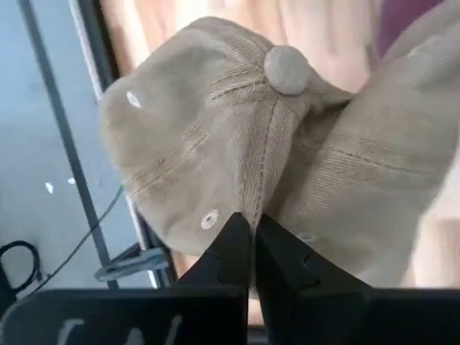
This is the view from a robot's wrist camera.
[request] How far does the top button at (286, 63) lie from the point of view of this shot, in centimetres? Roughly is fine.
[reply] 11 centimetres.
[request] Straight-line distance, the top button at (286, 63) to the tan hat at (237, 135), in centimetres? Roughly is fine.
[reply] 3 centimetres.
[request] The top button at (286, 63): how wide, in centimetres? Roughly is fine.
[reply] 2 centimetres.
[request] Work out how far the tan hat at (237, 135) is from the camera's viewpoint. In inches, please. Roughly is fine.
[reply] 5 inches.
